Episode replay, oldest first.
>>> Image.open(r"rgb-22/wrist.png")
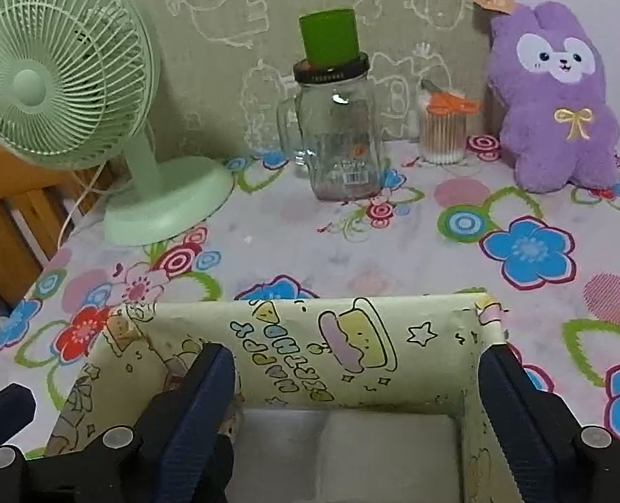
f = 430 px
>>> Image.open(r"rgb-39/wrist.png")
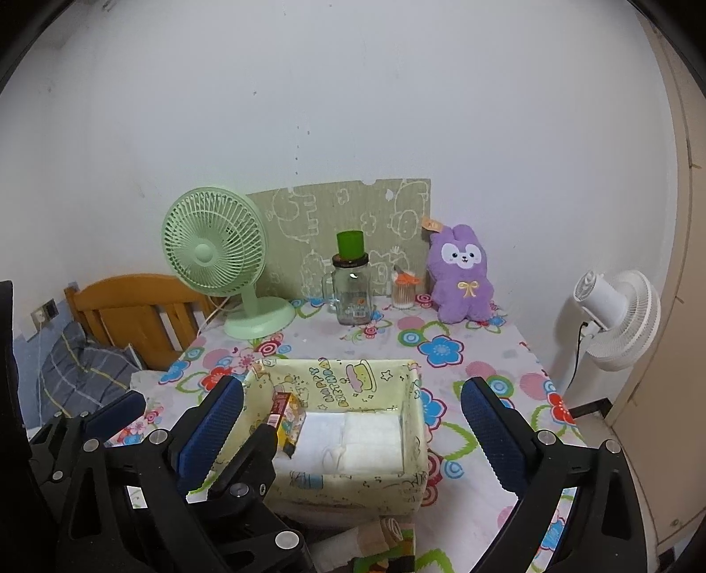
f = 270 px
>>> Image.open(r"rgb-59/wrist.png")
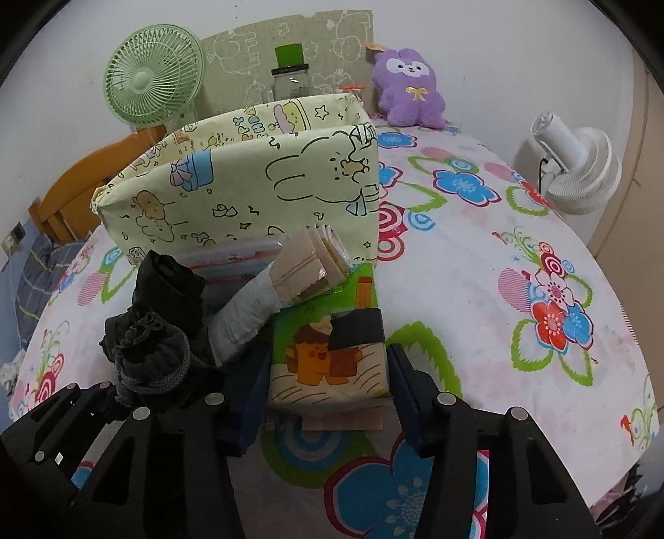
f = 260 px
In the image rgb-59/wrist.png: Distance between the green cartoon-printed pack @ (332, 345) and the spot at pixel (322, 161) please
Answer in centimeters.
8.5
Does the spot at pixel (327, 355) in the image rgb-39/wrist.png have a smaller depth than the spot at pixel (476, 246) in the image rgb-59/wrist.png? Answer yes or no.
no
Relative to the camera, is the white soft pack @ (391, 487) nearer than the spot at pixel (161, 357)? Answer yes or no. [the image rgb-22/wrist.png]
yes
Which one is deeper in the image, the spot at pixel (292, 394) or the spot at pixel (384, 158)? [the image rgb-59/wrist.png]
spot at pixel (384, 158)
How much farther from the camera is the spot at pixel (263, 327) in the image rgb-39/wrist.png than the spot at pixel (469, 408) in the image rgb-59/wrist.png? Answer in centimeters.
49.1
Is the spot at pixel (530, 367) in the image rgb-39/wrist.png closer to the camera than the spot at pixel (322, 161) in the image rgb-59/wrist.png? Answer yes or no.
no
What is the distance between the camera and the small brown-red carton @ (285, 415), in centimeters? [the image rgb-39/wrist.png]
28.4
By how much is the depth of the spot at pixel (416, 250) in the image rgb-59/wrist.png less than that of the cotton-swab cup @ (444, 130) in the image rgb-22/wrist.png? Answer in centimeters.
24.8
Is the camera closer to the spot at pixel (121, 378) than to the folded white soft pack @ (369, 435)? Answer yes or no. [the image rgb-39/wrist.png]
no
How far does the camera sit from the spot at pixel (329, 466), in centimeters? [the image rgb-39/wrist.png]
26.2
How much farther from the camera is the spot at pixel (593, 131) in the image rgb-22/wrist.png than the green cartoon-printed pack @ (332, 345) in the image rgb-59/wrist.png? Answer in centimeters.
23.8
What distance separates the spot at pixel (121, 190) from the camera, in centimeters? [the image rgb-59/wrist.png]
11.4
